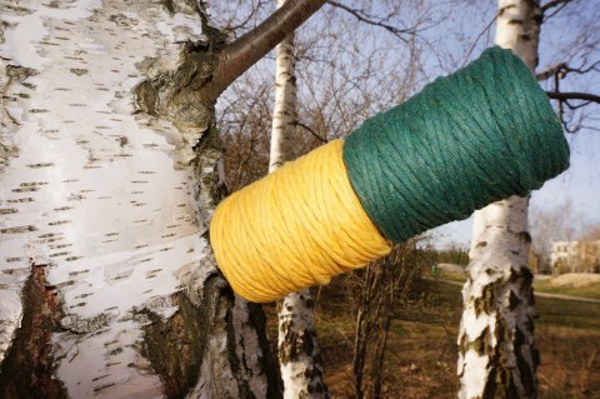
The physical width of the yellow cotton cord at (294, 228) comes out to 9.7 cm.
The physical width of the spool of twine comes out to 9.3 cm.
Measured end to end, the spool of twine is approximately 28.0 cm.
